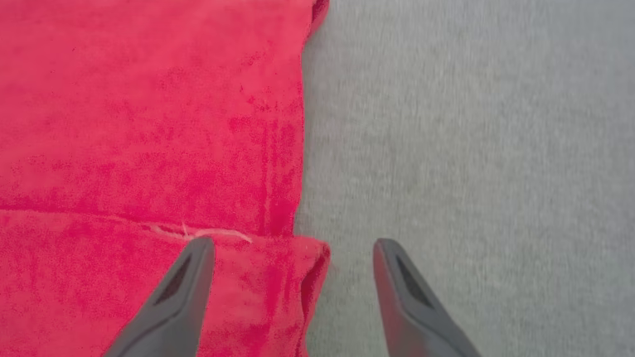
sensor-to-spot at (555, 108) distance = 8.8 inches
range the spot at (448, 255) to the spot at (131, 123) = 6.3 inches
the spot at (187, 269) range from camera = 3.5 inches
lens-to-spot at (448, 255) distance = 7.4 inches
distance from camera to the spot at (174, 287) = 3.3 inches
